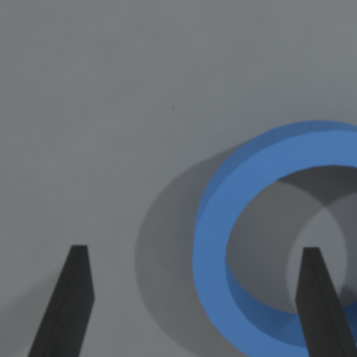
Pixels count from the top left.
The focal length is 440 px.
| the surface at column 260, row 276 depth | 19.4 cm. |
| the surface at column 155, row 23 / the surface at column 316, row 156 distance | 7.8 cm. |
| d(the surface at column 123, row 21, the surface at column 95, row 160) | 5.6 cm. |
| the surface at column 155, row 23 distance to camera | 16.8 cm. |
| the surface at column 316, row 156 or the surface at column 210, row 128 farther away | The surface at column 210, row 128. |
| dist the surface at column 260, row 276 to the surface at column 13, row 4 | 14.9 cm. |
